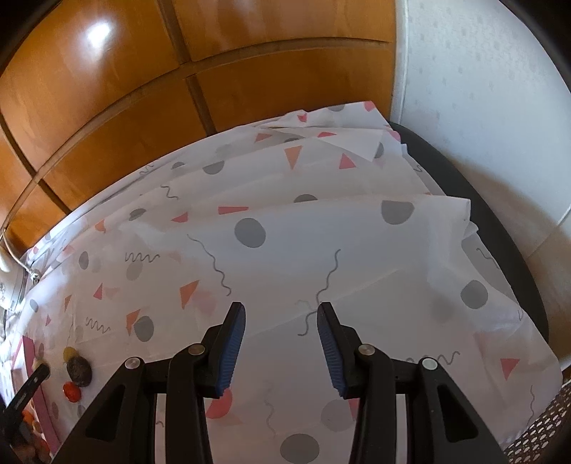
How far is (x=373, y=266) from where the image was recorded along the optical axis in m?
0.185

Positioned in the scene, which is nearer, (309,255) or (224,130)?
(309,255)

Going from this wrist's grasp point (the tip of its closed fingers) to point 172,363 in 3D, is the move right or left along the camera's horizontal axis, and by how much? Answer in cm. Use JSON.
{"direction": "left", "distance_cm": 4.1}

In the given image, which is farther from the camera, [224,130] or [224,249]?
[224,130]

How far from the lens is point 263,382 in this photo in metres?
0.155

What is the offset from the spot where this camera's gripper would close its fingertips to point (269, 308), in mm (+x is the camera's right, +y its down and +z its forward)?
(-11, 16, 58)

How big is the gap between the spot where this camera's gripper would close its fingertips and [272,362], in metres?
0.067

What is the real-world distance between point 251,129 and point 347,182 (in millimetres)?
185

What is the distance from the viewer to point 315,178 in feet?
0.842

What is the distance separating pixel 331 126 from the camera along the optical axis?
0.284m

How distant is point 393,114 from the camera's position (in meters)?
0.376

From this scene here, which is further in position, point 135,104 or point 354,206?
point 135,104

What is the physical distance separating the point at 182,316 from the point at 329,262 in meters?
0.151

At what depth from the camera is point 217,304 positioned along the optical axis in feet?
0.646

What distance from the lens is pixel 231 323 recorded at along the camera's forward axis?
9.6 centimetres

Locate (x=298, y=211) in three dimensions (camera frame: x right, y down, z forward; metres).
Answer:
(0.015, -0.032, 0.187)

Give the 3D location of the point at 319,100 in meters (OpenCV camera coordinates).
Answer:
(0.071, -0.268, 0.327)

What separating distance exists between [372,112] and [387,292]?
239 millimetres

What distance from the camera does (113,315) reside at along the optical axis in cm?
20.5

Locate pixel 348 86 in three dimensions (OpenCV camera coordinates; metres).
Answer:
(0.126, -0.302, 0.313)

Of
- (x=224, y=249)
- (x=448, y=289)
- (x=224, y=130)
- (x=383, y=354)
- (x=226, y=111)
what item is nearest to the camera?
(x=383, y=354)

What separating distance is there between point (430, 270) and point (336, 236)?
9.5 cm

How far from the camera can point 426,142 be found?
0.302 metres

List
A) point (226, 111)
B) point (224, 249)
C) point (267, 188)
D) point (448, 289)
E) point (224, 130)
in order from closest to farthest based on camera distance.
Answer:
point (448, 289), point (224, 249), point (267, 188), point (226, 111), point (224, 130)

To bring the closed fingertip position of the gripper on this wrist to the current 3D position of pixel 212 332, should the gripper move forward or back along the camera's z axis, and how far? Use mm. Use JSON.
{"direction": "back", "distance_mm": 38}

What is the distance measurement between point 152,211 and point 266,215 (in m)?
0.175

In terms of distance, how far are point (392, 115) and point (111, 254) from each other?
1.976ft
